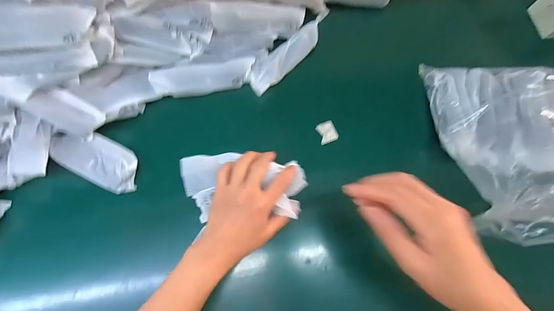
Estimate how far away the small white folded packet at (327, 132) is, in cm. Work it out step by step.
Opposite edges: (323, 122), (331, 142)
True size ≈ 3.3 cm
Apparent size = √((331 − 323)² + (142 − 122)²) = 22 px
Focal length ≈ 270 px
Depth = focal length × true size / apparent size = 270 × 3.3 / 22 = 40.5 cm
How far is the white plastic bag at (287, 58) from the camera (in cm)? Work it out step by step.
Opposite edges: (250, 85), (318, 32)
True size ≈ 13.7 cm
Apparent size = √((318 − 250)² + (85 − 32)²) = 86 px
Depth = focal length × true size / apparent size = 270 × 13.7 / 86 = 43.0 cm
